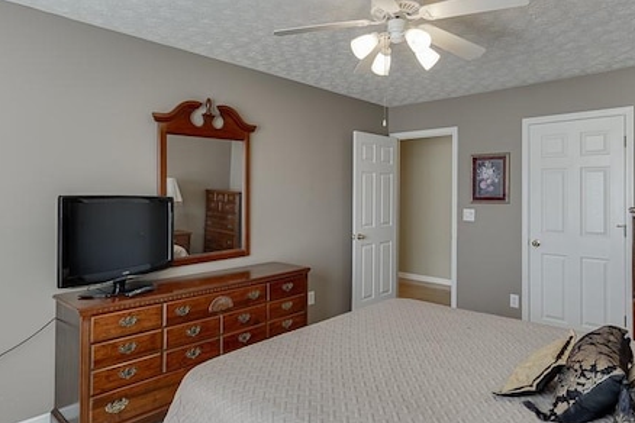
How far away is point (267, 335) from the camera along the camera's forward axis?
3.22m

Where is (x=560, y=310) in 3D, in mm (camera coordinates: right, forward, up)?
(2187, 3818, -888)

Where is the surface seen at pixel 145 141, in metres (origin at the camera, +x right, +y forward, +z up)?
(-1.17, 3.05, 0.49)

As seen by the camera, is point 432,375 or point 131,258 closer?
point 432,375

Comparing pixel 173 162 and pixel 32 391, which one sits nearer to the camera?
pixel 32 391

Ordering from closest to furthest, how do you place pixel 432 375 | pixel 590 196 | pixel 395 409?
pixel 395 409 → pixel 432 375 → pixel 590 196

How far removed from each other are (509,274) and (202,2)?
3.53 m

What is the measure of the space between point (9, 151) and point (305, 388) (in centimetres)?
214

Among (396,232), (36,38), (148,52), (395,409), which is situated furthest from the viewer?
(396,232)

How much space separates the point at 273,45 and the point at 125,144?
1200 millimetres

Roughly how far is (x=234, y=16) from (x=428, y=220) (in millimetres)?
4838

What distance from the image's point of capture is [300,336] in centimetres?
219

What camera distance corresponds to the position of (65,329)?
2.57m

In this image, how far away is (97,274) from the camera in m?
2.58

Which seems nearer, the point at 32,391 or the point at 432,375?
the point at 432,375

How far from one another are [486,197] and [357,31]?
239cm

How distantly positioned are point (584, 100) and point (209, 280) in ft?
11.3

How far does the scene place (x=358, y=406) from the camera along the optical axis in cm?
148

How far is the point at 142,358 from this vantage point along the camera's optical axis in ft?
8.46

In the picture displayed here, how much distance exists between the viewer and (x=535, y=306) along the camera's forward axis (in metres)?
3.96

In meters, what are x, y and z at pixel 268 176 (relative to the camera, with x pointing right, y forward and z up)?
(-0.42, 3.84, 0.32)

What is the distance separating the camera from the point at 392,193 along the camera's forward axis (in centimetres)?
492

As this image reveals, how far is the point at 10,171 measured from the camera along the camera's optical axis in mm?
2527
